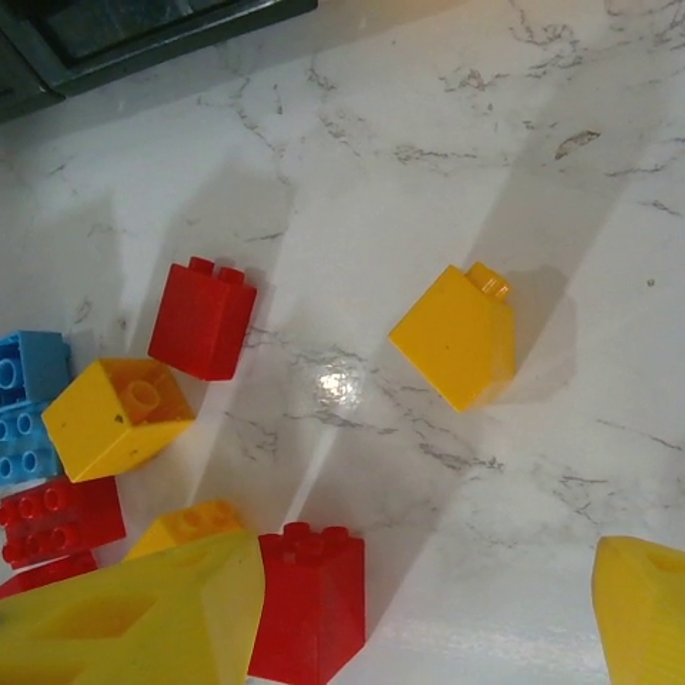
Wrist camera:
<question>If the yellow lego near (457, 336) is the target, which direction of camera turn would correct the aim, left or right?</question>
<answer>right</answer>
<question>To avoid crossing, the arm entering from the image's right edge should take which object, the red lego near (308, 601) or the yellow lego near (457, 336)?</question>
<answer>the yellow lego</answer>
